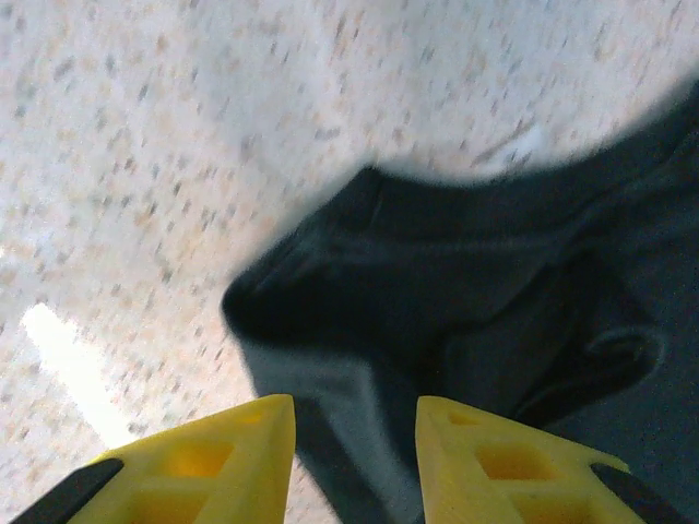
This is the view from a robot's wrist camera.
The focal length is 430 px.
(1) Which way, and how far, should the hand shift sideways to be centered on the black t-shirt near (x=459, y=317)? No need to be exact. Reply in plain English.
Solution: Roughly 4 centimeters to the right for the black t-shirt near (x=459, y=317).
